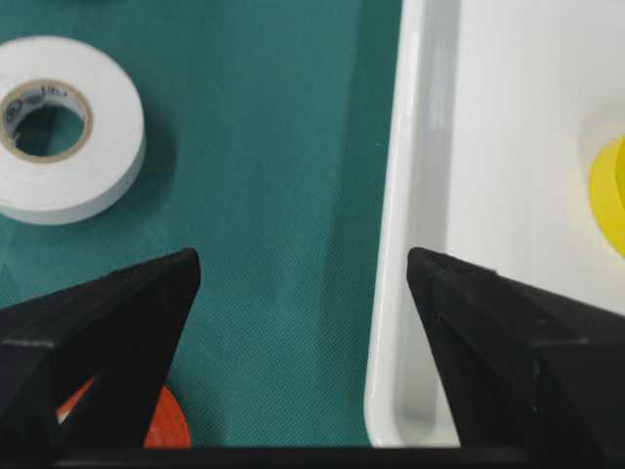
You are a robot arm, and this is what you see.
Please report the distance between the lens and the spot at pixel <353, 345>. Use mm.
266 mm.

Say how far the spot at pixel <137, 223> is from the spot at pixel <246, 389>. Use mm.
82 mm.

camera to the spot at pixel <197, 148> distance pls
Use mm.
278 mm.

Can you tell if the spot at pixel <137, 223> is more than 340 mm away from the camera?
No.

